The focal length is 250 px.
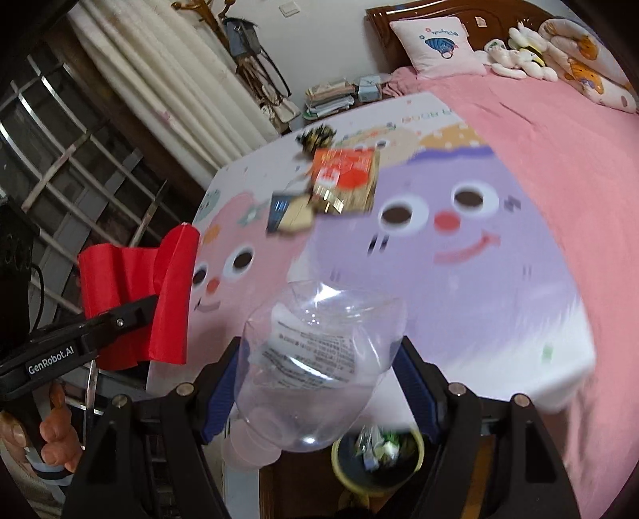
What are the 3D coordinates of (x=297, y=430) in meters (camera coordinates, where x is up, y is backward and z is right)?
(-0.058, -0.077, -0.008)

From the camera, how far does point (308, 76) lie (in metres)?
1.05

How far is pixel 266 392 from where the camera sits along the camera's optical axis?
3.28 inches

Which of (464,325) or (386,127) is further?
(386,127)

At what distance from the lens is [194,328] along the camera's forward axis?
35.8cm

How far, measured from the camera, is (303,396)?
82mm

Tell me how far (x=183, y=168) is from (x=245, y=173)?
311mm

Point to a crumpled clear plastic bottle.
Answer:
(316, 359)

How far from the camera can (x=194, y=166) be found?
0.69 meters

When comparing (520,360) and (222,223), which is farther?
(222,223)

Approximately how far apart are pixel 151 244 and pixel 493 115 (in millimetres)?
1168

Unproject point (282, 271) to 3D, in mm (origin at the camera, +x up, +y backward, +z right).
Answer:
(5, -334, -52)

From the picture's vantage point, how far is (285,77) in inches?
41.07

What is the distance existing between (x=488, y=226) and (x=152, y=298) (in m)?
0.34

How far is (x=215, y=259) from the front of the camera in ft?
1.39

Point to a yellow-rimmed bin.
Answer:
(378, 459)

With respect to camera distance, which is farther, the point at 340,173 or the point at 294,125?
the point at 294,125

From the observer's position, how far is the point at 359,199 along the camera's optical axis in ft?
1.09

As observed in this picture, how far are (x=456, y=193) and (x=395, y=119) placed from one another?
267mm
